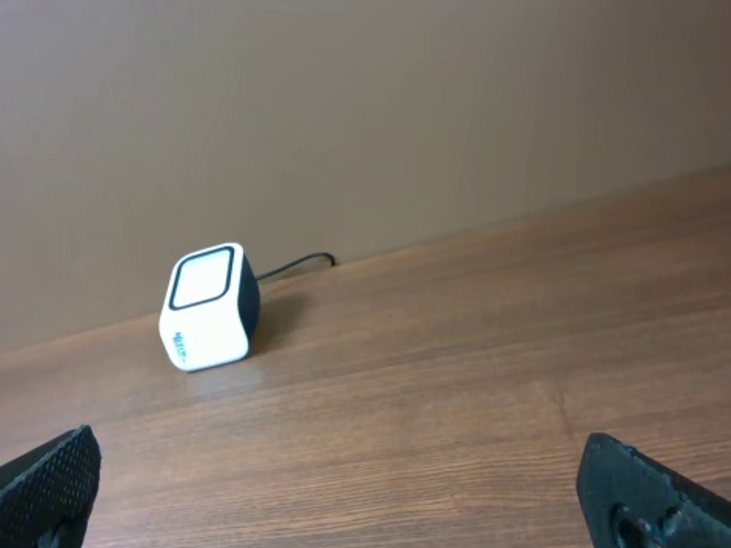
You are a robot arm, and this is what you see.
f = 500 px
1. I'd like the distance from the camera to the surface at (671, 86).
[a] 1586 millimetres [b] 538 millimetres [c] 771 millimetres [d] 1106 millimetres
[b]
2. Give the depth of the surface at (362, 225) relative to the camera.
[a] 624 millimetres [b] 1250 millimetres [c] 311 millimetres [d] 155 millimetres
[a]
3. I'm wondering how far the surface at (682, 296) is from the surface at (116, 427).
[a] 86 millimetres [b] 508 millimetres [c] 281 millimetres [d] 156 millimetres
[b]
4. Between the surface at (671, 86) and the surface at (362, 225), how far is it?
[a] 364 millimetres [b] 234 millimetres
[a]
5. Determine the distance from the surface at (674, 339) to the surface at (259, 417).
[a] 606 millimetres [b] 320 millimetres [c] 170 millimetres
[b]
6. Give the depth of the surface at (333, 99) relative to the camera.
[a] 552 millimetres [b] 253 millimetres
[a]
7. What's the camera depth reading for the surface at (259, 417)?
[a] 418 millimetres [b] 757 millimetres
[a]
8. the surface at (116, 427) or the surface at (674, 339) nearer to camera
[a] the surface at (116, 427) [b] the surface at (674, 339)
[b]
